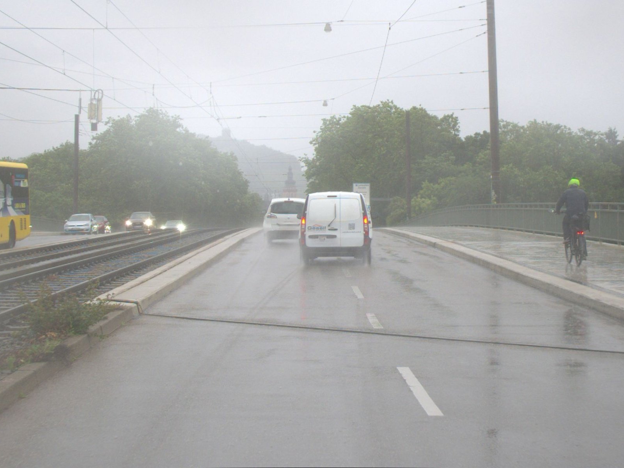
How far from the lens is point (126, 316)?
17.0m

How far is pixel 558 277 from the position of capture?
82.9 ft

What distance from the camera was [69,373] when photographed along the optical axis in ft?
40.0

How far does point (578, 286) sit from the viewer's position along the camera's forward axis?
2282 cm

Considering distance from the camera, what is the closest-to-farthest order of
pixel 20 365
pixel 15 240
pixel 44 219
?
pixel 20 365, pixel 15 240, pixel 44 219

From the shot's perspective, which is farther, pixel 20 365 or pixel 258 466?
pixel 20 365

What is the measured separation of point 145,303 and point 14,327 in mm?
3228

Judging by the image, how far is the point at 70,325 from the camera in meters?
14.1

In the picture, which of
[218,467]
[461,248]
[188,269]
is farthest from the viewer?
[461,248]

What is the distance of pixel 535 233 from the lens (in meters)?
54.4

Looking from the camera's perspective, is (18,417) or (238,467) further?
(18,417)

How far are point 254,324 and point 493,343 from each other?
3666mm

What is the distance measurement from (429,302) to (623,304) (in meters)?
3.51

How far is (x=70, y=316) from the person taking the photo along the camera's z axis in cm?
1440

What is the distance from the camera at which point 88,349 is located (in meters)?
13.7

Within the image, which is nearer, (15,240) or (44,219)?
(15,240)

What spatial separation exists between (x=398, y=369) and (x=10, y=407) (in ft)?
14.2

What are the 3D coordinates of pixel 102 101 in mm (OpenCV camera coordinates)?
(-10306, -6470, 65746)

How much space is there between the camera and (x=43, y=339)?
47.5ft

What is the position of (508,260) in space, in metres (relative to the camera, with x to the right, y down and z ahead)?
(4.70, 0.62, 31.91)

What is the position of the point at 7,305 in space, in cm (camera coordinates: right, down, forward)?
(-472, 110, 2070)

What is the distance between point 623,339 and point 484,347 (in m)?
1.76

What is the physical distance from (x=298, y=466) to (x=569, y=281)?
16.6 m
